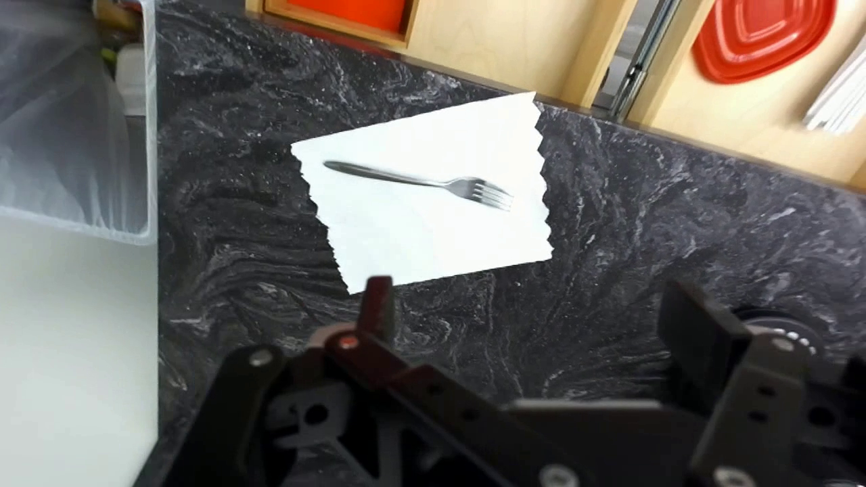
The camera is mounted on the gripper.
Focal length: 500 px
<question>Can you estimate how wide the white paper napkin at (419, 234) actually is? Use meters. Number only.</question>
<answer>0.244</answer>
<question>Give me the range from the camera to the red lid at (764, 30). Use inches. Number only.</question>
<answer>23.2</answer>
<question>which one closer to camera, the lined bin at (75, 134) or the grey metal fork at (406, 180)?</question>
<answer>grey metal fork</answer>
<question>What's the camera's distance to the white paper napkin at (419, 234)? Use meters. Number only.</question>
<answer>0.557</answer>
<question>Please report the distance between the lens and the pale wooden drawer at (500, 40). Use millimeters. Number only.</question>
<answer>597</answer>
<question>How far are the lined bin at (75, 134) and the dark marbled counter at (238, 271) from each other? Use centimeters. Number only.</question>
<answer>45.0</answer>
